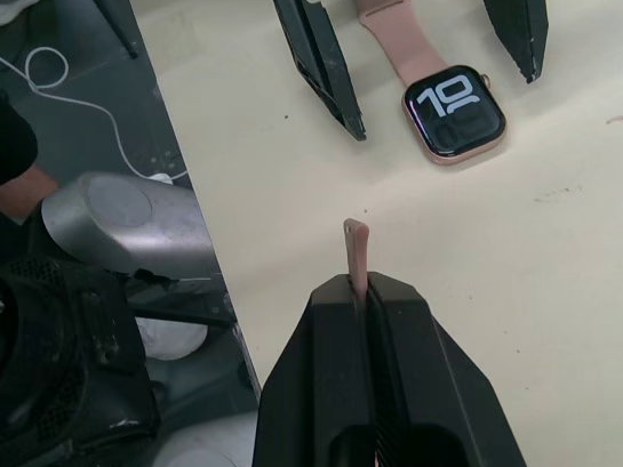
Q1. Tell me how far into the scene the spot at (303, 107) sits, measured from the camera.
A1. approx. 217 millimetres

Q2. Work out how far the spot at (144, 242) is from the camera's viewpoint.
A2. approx. 383 millimetres

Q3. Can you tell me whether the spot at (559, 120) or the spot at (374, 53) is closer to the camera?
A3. the spot at (559, 120)

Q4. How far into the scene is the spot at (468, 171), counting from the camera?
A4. approx. 184 millimetres

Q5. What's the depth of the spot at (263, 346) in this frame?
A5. approx. 175 millimetres

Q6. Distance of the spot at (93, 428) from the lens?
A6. approx. 233 millimetres

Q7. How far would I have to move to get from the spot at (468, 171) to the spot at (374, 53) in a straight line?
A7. approx. 80 millimetres

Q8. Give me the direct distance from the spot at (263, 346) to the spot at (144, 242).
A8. approx. 245 millimetres

